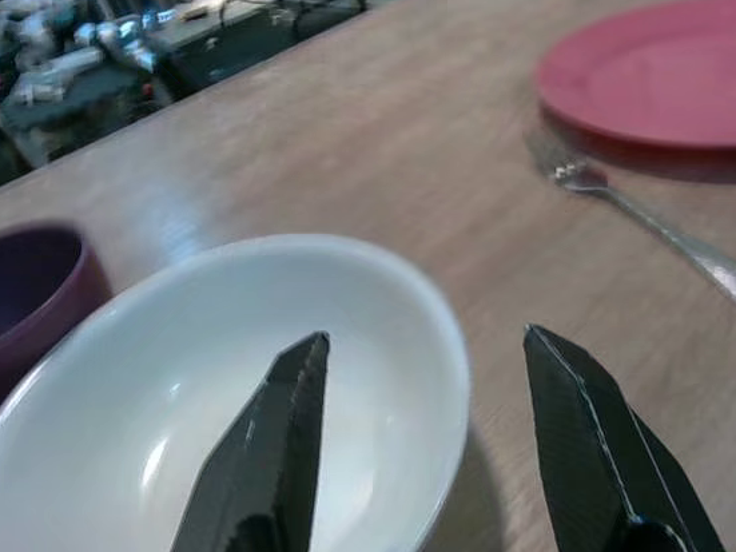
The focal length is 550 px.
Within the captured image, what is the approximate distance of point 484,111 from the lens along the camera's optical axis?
0.373 m

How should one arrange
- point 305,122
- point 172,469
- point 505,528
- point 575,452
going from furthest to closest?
point 305,122 → point 172,469 → point 505,528 → point 575,452

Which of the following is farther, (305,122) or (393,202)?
(305,122)

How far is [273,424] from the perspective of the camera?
7.8 cm

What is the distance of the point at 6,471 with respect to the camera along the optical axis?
173 millimetres

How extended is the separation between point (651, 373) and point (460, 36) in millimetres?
402

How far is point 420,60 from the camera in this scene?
1.563 feet

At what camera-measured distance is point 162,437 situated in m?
0.207

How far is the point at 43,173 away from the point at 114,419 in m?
0.371

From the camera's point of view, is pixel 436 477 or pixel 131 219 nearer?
pixel 436 477

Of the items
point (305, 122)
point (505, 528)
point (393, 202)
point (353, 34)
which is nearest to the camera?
point (505, 528)

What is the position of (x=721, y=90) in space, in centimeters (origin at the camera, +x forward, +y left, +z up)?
(31.2, -20.8, 10.9)

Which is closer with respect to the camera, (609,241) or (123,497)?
(123,497)

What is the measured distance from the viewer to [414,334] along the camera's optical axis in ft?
0.577

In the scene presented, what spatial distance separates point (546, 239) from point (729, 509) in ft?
0.446

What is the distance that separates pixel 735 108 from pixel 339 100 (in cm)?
28.1

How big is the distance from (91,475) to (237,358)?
6.4cm

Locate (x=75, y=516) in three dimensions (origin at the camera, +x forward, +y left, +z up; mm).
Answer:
(178, 96, -79)

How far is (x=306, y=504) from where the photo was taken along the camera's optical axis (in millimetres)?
81

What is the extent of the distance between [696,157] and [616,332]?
13.3 cm

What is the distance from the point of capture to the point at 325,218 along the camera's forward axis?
32.0 centimetres

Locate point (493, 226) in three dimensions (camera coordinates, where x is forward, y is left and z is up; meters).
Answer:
(0.275, -0.064, 0.025)

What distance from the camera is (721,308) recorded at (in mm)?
203
